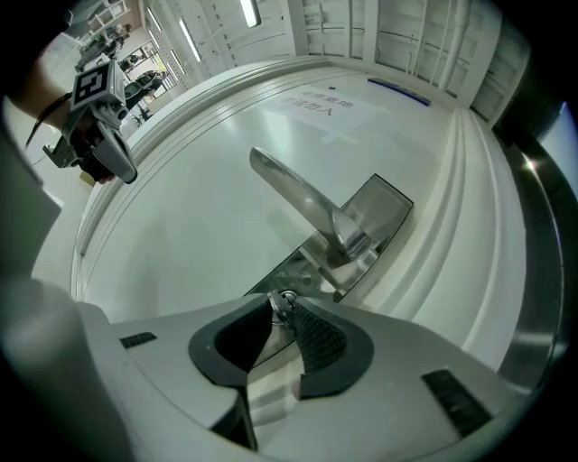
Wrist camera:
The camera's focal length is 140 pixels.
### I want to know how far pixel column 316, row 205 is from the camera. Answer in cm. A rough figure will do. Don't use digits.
nine centimetres

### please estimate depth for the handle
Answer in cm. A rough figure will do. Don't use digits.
ten centimetres

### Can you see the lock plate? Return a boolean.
true

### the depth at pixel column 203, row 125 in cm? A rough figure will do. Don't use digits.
thirty-four centimetres

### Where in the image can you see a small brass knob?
not in view

